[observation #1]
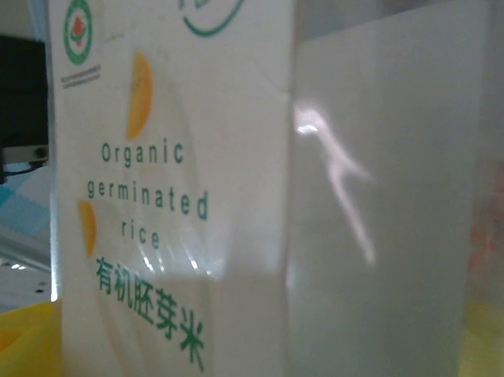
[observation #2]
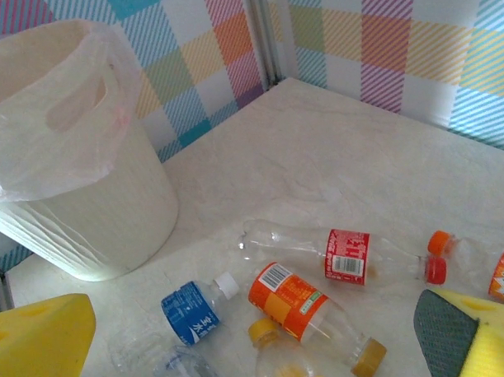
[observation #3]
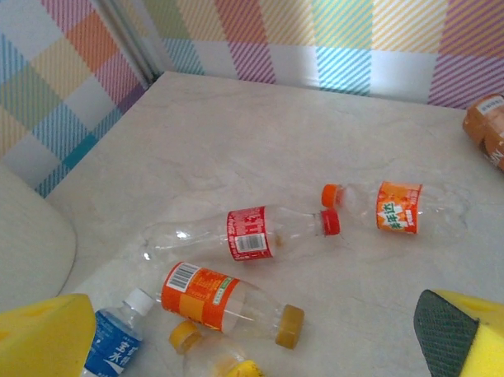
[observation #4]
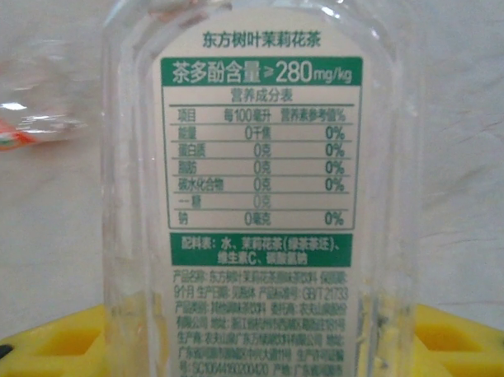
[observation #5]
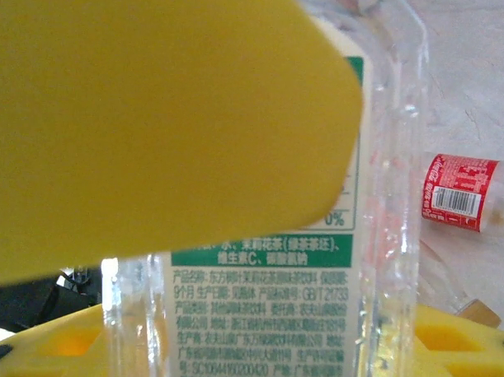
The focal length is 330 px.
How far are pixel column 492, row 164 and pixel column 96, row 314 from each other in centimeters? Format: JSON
{"result_cm": 29.8}
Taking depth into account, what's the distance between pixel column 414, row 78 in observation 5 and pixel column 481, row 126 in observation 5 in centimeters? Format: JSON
{"result_cm": 12.3}
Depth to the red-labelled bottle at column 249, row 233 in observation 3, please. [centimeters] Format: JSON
{"result_cm": 36.5}
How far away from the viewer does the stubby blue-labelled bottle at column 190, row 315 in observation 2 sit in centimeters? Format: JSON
{"result_cm": 36.5}
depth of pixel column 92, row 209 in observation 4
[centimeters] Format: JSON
{"result_cm": 22.8}
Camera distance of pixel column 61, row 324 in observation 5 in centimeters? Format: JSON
{"result_cm": 7.1}
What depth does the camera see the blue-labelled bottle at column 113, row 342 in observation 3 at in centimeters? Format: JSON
{"result_cm": 33.4}
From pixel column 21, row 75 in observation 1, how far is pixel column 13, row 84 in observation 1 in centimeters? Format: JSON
{"result_cm": 0.5}
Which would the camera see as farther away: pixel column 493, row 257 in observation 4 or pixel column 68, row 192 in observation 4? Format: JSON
{"result": "pixel column 68, row 192 in observation 4"}
